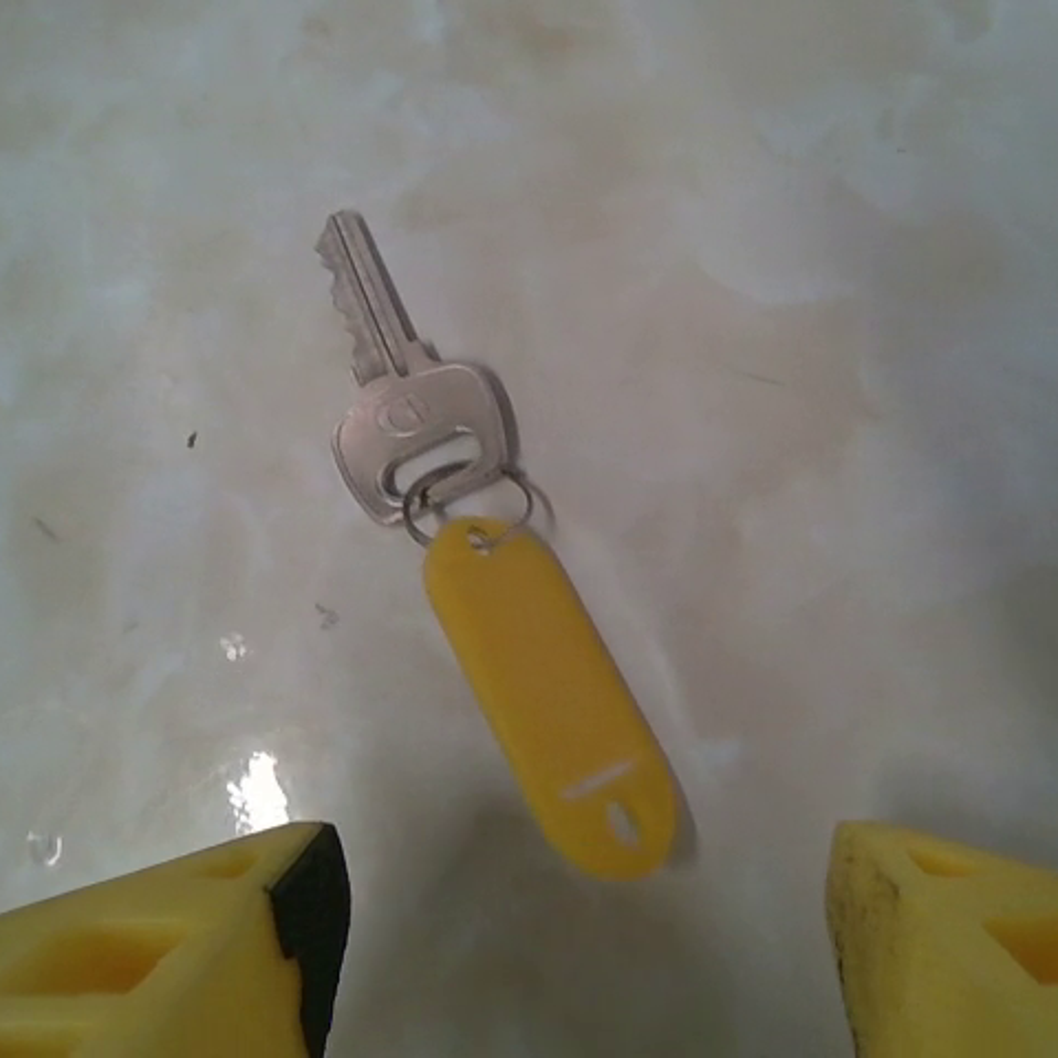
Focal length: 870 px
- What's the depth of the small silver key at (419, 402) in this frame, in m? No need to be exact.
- 0.13 m
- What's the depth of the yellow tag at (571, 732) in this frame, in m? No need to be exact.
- 0.11 m
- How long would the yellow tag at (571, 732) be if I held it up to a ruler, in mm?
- 50 mm
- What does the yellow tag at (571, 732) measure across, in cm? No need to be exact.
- 2 cm
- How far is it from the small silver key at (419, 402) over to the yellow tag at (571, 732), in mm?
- 53 mm
